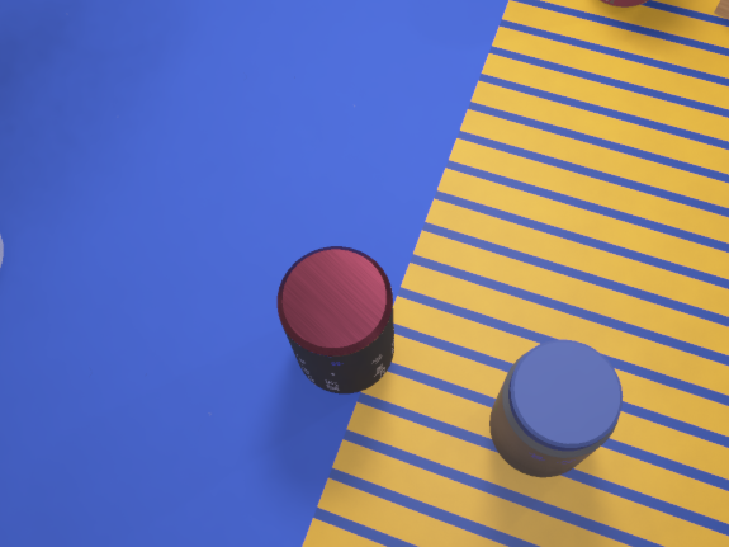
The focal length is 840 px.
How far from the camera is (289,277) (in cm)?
53.8

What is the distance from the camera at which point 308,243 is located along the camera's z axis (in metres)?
0.667

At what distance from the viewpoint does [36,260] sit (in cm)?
67.2

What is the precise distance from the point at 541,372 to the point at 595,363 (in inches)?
1.27

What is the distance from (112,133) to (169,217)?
97 mm

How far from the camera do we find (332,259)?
1.776ft

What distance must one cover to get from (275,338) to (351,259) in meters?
0.129

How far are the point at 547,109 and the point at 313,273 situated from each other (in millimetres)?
280

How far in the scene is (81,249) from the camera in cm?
67.4

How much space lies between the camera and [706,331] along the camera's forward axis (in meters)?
0.626

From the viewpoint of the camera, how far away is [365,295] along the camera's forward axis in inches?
20.92

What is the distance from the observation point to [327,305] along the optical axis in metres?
0.530

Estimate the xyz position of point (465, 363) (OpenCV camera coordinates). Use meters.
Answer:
(0.075, 0.067, 0.625)

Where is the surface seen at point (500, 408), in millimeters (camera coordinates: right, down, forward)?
(86, 85, 537)
